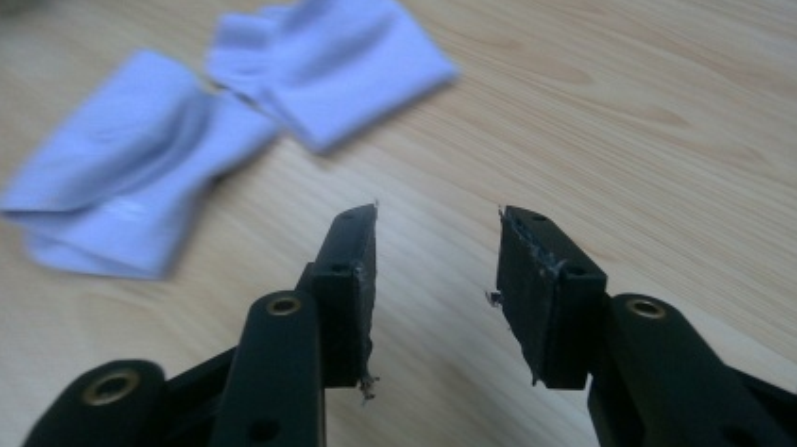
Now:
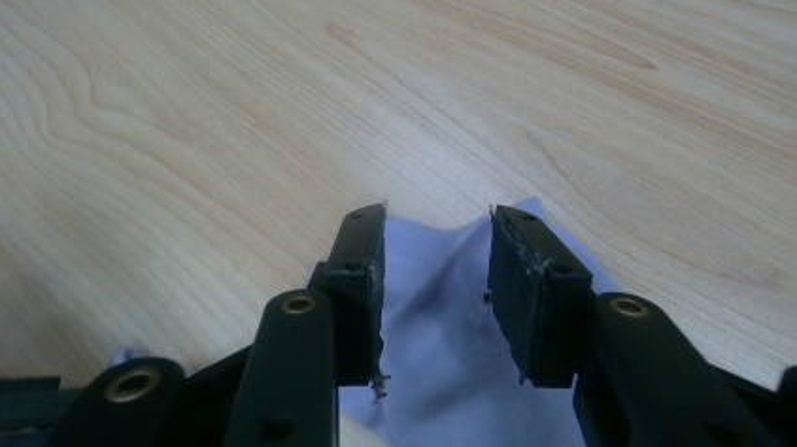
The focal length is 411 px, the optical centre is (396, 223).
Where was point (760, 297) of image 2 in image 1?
[506, 52]
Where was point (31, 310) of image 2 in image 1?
out of view
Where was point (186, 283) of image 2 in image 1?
[114, 45]
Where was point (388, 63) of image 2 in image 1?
out of view
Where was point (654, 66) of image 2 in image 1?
out of view
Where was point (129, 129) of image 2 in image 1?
out of view
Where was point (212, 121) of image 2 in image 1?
out of view
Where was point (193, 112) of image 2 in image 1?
out of view
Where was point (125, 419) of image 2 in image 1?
on the gripper
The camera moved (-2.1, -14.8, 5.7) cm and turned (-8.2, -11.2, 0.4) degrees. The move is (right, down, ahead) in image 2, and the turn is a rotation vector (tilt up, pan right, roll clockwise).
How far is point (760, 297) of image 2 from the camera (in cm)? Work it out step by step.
In image 1: (506, 52)
Lens distortion: small
With the camera's turn undone = (506, 52) rotated by (8.2, 11.2, -0.4) degrees = (610, -41)
Parallax in y = -41 − 297 = -338 px
Pixels from centre = -41 − 223 = -264 px
Depth = (focal length × move down − pixels from centre × move ahead) ÷ parallax = (411 × (-14.8) − (-264) × 5.7) ÷ (-338) = (-6082.8 − (-1504.8)) ÷ (-338) = -4578 ÷ (-338) = 13.5 cm
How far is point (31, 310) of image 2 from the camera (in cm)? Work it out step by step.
In image 1: out of view, so can't triangulate
Depth by eye ≈ 17.0 cm
